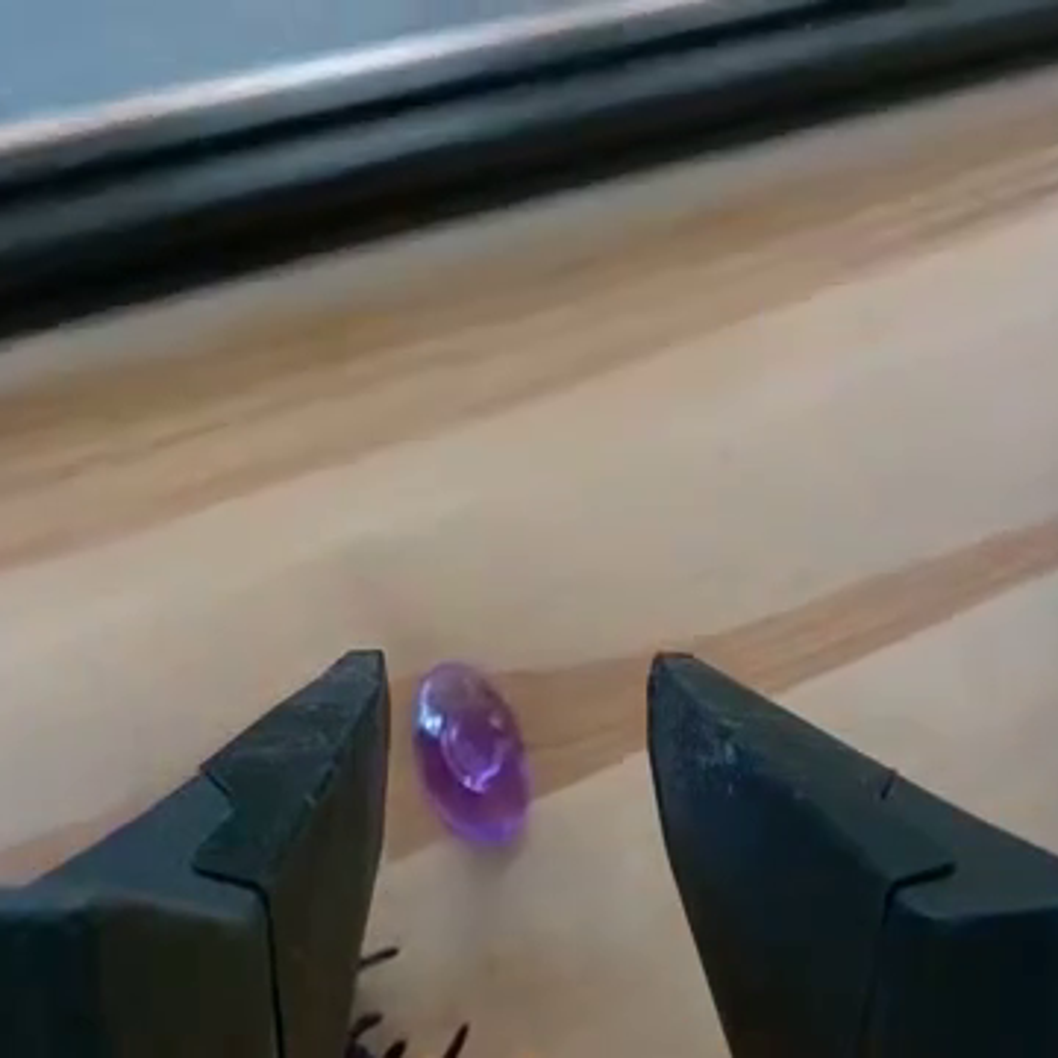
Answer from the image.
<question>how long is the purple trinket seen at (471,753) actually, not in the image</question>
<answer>Maybe 2.6 cm.</answer>
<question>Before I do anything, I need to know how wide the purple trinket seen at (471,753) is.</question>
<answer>The purple trinket seen at (471,753): about 1.5 cm.</answer>
